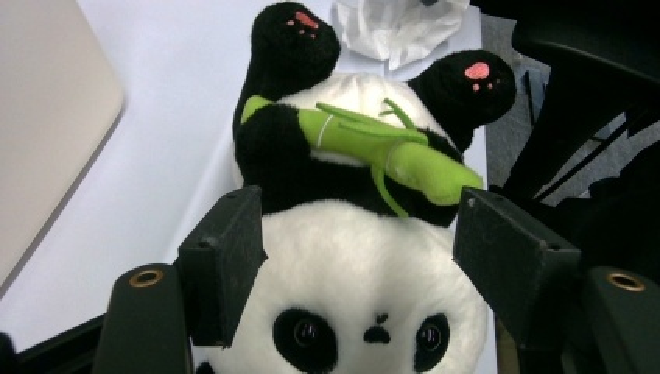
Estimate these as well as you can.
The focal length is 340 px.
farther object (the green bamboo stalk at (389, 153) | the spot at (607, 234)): The spot at (607, 234)
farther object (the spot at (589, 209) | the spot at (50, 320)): The spot at (589, 209)
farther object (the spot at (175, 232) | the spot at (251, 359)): The spot at (175, 232)
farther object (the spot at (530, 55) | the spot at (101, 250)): The spot at (530, 55)
